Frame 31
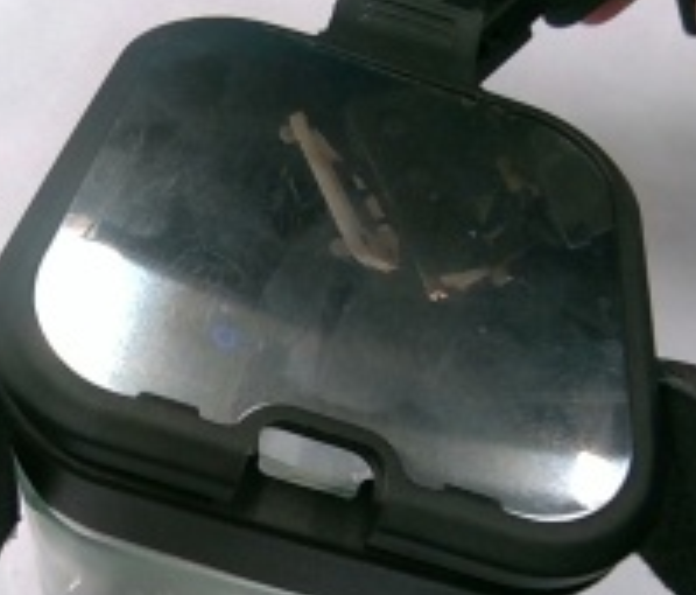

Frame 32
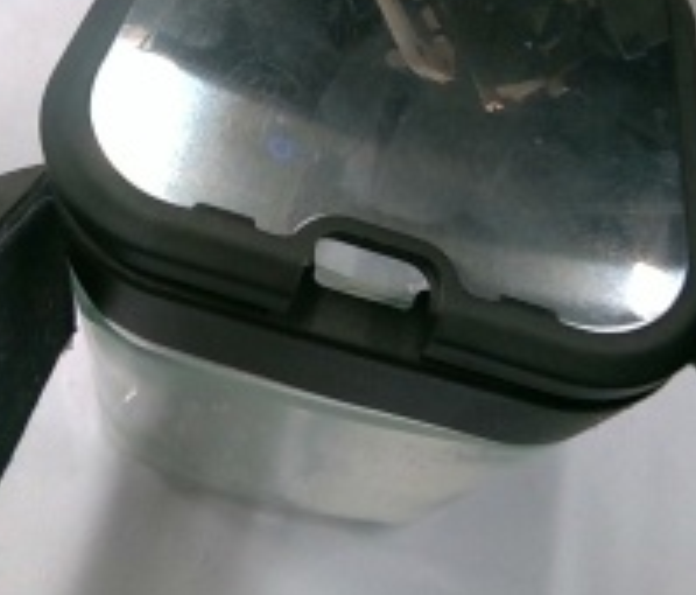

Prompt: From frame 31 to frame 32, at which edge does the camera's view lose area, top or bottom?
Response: top

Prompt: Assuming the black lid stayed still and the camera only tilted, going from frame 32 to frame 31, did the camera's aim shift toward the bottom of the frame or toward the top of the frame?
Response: toward the top of the frame

